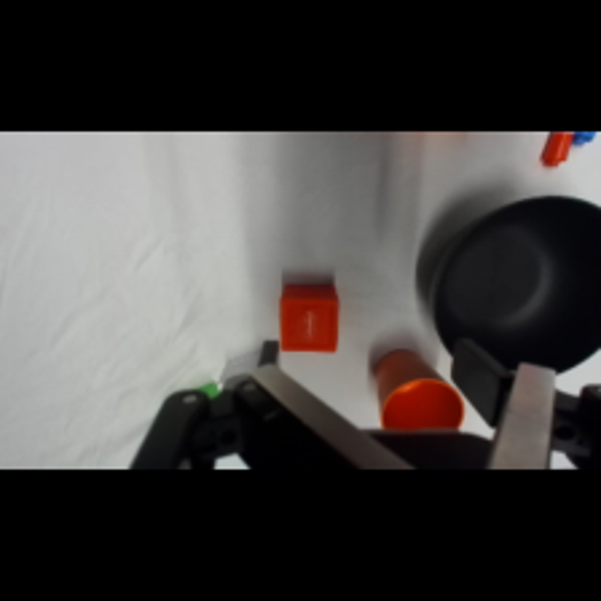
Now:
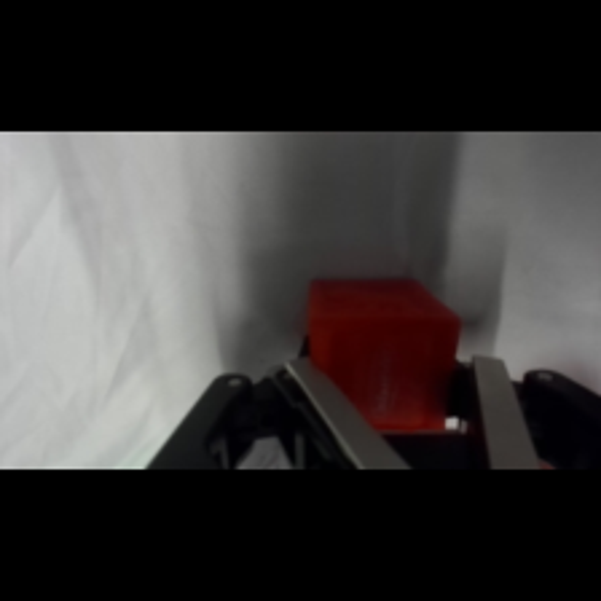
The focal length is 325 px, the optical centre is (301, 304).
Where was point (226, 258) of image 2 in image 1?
[239, 272]
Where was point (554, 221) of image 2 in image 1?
[386, 263]
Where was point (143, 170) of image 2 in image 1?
[204, 231]
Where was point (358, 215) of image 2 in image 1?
[299, 256]
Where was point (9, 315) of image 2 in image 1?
[132, 293]
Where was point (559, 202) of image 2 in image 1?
[387, 255]
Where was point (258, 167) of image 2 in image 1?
[256, 233]
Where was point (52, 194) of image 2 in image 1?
[161, 239]
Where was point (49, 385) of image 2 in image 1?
[146, 329]
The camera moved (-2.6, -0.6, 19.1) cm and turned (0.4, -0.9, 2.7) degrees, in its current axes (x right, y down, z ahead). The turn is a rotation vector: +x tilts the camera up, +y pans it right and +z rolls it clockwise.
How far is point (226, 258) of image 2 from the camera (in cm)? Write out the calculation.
In image 1: (239, 272)
Lens distortion: small
Corrected for the turn = (239, 272) rotated by (-0.4, 0.9, -2.7) degrees = (243, 277)
Shift in y = 277 - 258 = 19 px
Pixels from centre = 277 - 304 = -27 px
Depth = (focal length × move down - pixels from centre × move ahead) / shift = (325 × (-0.6) - (-27) × 19.1) / 19 = (-195 - (-515.7)) / 19 = 320.7 / 19 = 16.9 cm
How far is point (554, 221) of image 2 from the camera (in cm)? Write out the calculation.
In image 1: (386, 263)
Lens distortion: small
Corrected for the turn = (386, 263) rotated by (-0.4, 0.9, -2.7) degrees = (389, 261)
Shift in x = 389 - 554 = -165 px
Pixels from centre = 389 - 301 = 88 px
Depth = (focal length × move right - pixels from centre × move ahead) / shift = (325 × (-2.6) - 88 × 19.1) / (-165) = (-845 - 1680.8) / (-165) = -2525.8 / (-165) = 15.3 cm
